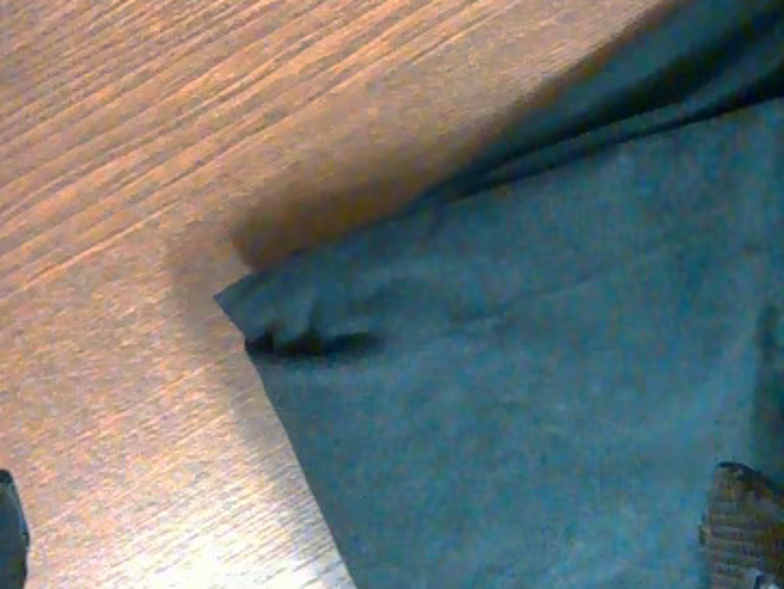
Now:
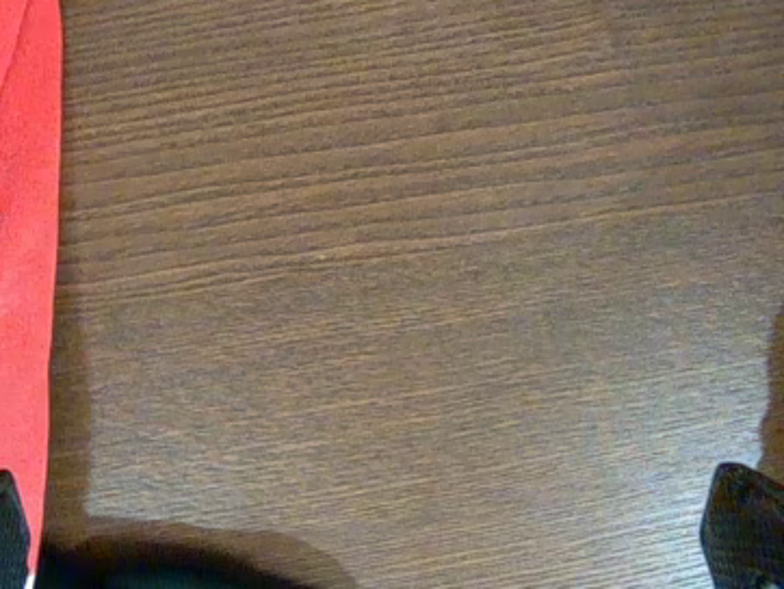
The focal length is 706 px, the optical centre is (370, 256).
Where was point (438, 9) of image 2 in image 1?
out of view
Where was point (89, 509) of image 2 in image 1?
out of view
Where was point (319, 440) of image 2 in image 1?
out of view
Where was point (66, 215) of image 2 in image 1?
out of view
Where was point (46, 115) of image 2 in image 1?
out of view
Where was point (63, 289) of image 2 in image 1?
out of view
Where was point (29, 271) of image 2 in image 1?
out of view
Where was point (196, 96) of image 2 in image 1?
out of view
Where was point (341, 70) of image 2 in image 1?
out of view
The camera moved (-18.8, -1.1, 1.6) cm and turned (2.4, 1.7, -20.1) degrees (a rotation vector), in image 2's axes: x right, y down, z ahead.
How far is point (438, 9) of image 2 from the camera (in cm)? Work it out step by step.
Match in image 1: out of view, so can't triangulate
Depth: about 21.1 cm
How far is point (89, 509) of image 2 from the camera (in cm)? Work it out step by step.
Match in image 1: out of view, so can't triangulate
Depth: about 23.0 cm
